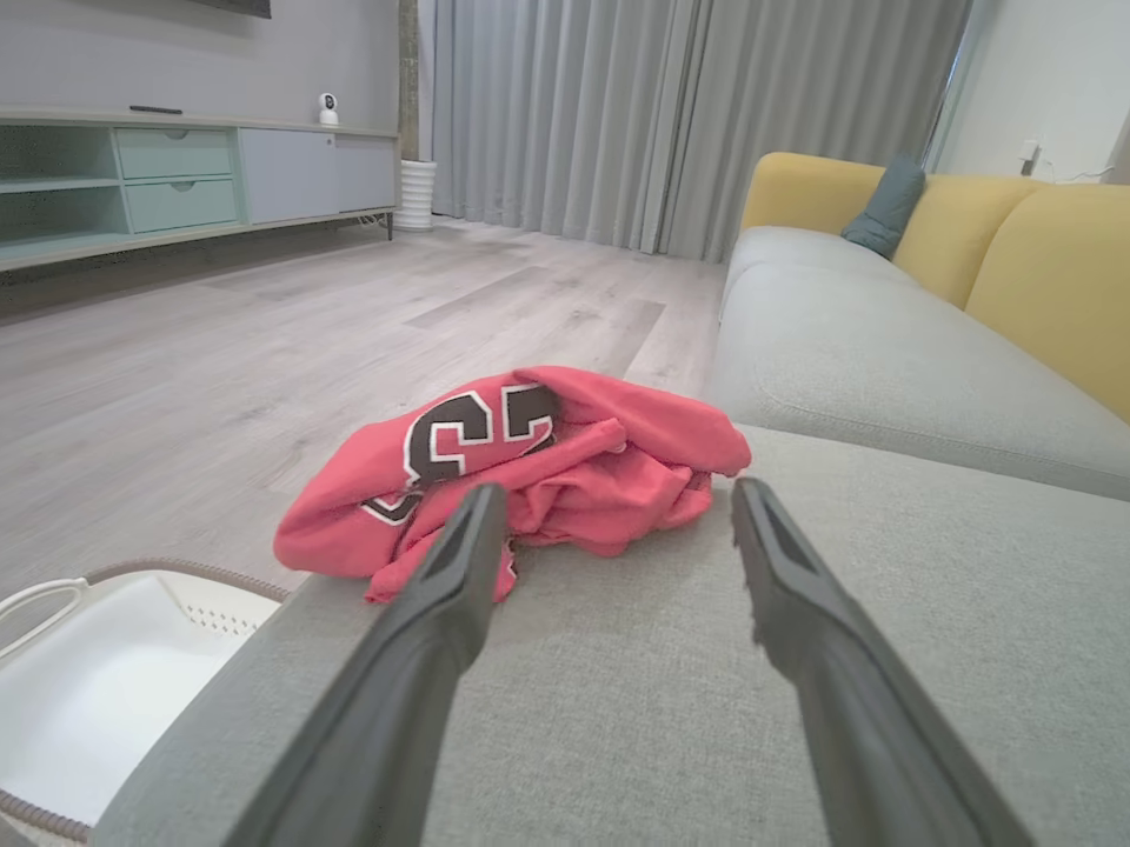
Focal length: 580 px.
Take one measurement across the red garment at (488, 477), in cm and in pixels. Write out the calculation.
Real size ≈ 25.7 cm
Endpoints: (282, 518), (735, 429)
Size in pixels = √((735 − 282)² + (518 − 429)²) = 462 px
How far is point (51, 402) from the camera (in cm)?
110.3
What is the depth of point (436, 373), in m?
1.480
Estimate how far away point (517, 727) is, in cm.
23.4
